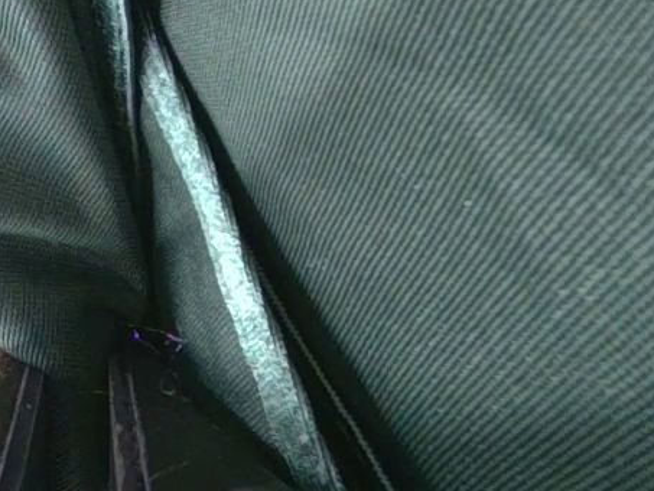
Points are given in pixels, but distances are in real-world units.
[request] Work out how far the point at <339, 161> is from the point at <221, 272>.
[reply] 22 millimetres
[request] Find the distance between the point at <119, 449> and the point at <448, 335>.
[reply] 38 millimetres
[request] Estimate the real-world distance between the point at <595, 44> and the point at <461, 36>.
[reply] 11 millimetres
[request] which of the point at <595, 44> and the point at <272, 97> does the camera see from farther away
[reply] The point at <272, 97>
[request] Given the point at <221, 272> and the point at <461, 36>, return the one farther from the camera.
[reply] The point at <221, 272>
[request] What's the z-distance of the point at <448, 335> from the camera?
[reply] 89 millimetres
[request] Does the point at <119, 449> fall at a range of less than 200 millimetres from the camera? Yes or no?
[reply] Yes
